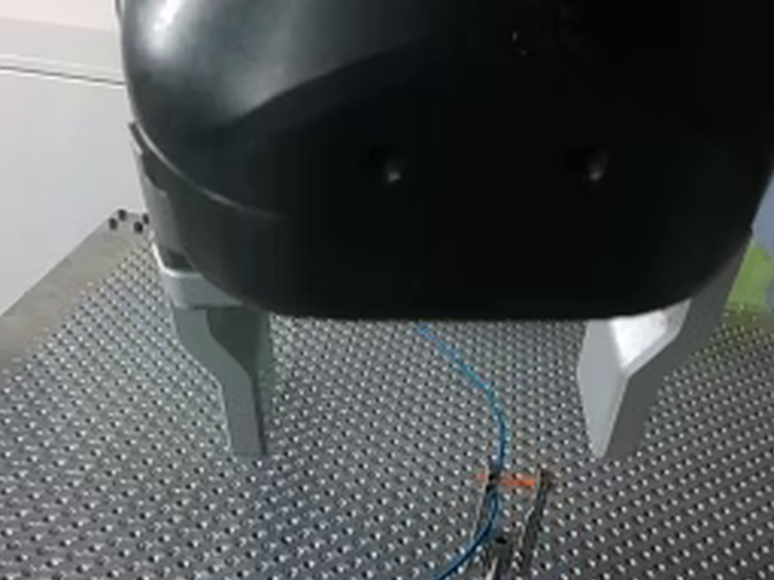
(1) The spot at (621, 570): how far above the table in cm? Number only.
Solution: 0.0
